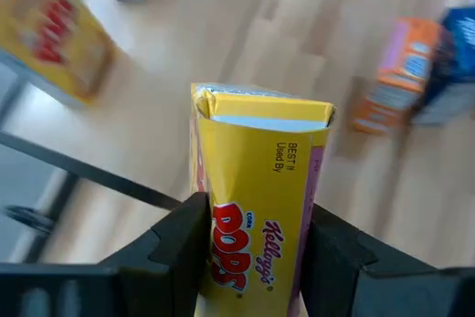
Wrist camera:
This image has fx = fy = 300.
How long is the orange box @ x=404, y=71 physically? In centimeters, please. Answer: close to 13.1 cm
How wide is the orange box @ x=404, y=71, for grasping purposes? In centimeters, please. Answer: About 4.2 cm across.
